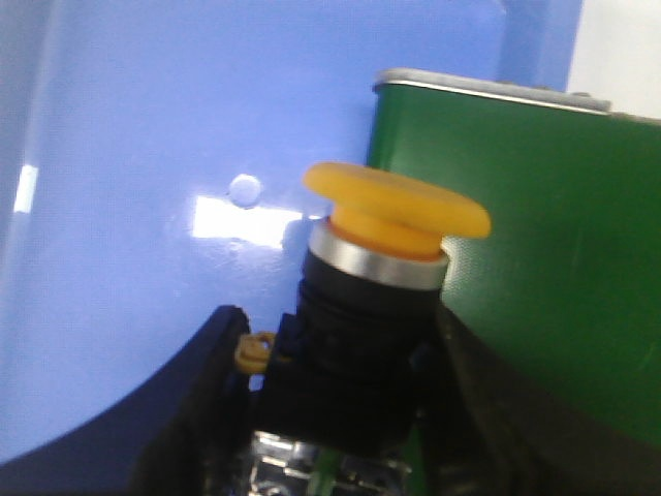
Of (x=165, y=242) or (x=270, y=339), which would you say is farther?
(x=165, y=242)

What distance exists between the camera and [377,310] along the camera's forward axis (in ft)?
0.333

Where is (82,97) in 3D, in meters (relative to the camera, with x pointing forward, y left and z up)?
(0.250, 0.122, 0.062)

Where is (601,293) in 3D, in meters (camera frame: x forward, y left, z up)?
(0.178, -0.094, -0.024)

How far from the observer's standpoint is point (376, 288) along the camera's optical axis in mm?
101

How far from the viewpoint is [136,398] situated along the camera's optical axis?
0.081 m

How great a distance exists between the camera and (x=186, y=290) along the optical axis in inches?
9.66

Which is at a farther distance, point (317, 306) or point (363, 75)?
point (363, 75)

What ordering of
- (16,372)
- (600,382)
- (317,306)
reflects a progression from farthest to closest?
(16,372) → (600,382) → (317,306)

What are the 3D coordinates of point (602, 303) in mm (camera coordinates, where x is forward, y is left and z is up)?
(178, -94, -27)

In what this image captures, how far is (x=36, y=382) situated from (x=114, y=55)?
0.533 feet

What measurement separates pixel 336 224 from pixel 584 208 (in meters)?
0.112

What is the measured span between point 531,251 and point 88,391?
21.0 centimetres

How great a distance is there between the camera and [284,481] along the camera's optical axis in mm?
104

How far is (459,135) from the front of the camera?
0.180m

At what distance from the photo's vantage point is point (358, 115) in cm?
24.5

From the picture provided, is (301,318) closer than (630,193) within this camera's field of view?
Yes

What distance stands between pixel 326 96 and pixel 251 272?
0.304 feet

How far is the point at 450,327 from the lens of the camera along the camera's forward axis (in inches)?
4.23

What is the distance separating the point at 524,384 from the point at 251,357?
55mm

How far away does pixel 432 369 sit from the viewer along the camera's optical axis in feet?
0.349

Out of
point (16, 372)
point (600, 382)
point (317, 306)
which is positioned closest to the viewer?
point (317, 306)

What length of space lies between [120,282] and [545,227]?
0.192 metres
